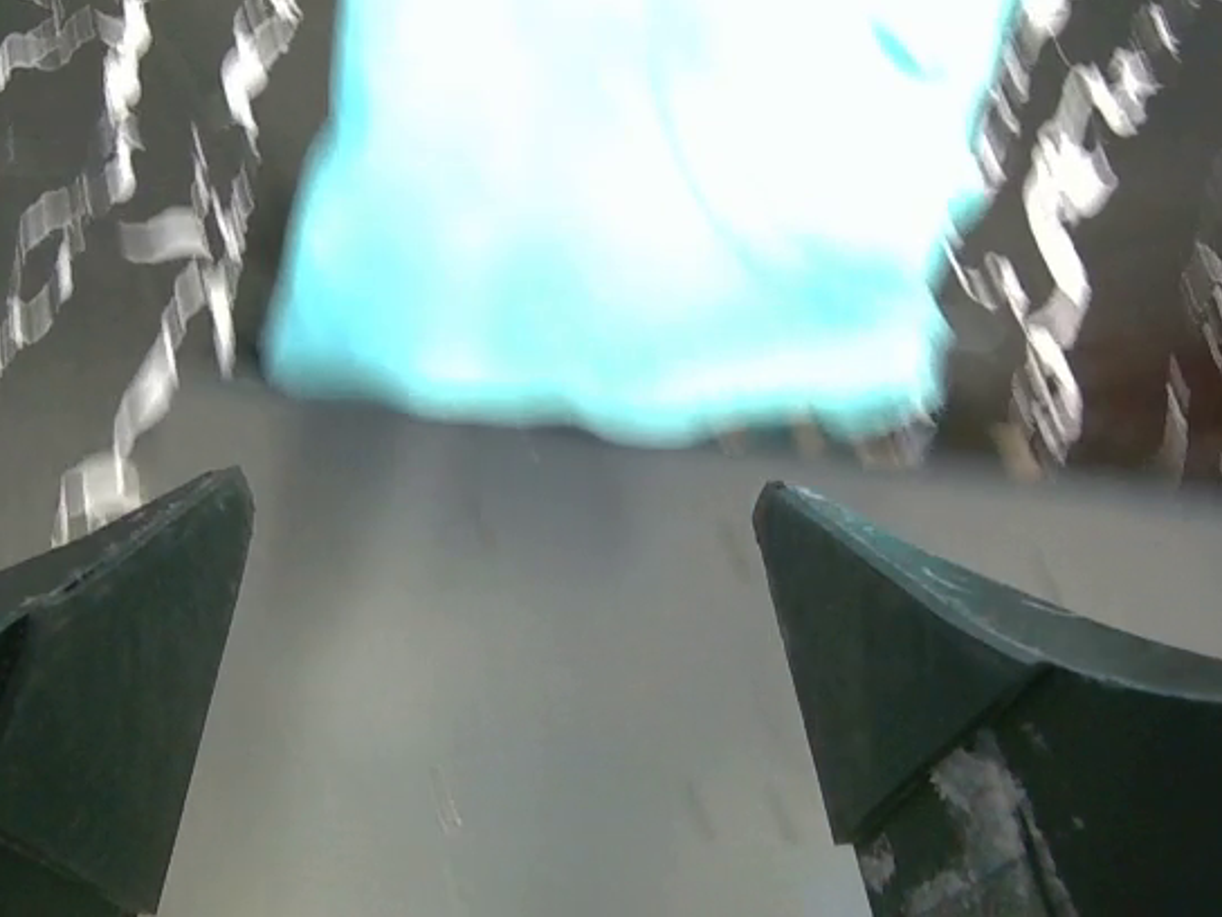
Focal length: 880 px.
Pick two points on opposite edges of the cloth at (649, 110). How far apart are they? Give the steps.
True size ~ 20.4 cm
Edge pixels: (339, 50), (978, 174)
Size in the image = sqrt((978 - 339)**2 + (174 - 50)**2) = 651 px
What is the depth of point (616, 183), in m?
0.25
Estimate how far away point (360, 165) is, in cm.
23.8
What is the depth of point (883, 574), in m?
0.10
